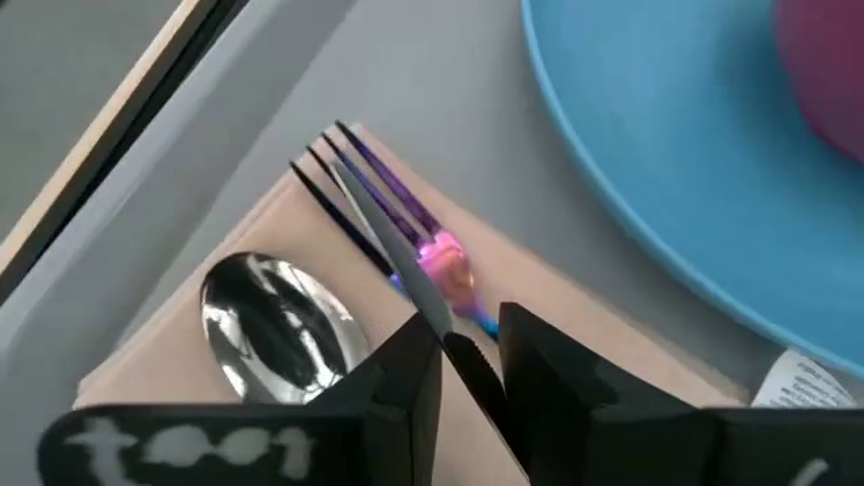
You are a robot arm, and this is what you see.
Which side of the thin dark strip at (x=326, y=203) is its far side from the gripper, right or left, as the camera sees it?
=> left
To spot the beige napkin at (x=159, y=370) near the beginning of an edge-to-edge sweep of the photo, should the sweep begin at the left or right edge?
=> left
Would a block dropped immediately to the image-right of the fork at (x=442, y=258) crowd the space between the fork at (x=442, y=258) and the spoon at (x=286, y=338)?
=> no
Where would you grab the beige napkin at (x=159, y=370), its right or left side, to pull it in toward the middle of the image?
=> right
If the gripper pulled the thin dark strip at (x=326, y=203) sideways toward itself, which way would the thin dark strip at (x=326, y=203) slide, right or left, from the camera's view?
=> right
